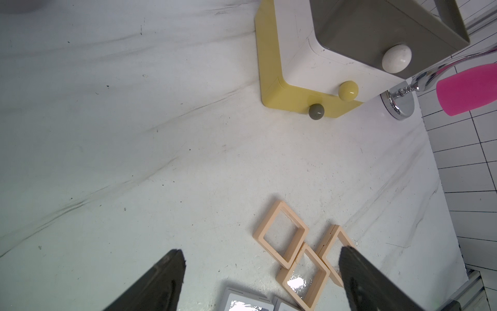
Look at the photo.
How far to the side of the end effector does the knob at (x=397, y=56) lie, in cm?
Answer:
Roughly 17 cm to the right for the knob at (x=397, y=56).
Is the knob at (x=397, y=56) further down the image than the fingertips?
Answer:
No.
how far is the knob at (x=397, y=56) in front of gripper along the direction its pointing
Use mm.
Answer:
Around 173 mm forward.
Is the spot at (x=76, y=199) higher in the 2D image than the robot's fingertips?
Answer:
Yes.
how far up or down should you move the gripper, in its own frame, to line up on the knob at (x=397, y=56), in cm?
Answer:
The up/down offset of the knob at (x=397, y=56) from the tool axis, in the gripper frame, is 9 cm up.
